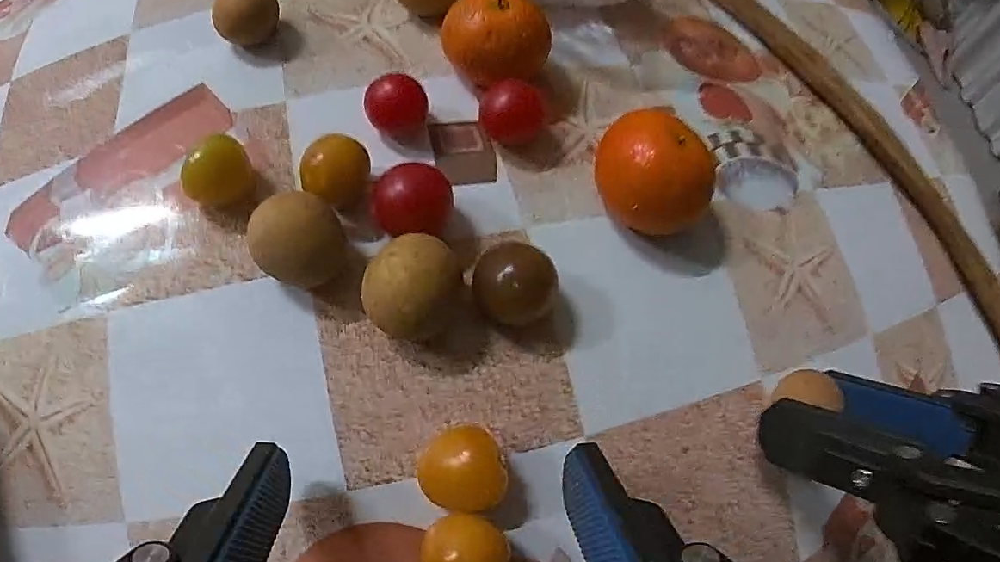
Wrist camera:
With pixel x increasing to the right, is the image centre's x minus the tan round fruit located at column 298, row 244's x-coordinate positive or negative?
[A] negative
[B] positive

[B] positive

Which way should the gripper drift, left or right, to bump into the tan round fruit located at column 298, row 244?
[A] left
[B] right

[A] left

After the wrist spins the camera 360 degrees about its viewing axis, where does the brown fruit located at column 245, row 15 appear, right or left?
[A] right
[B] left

[B] left

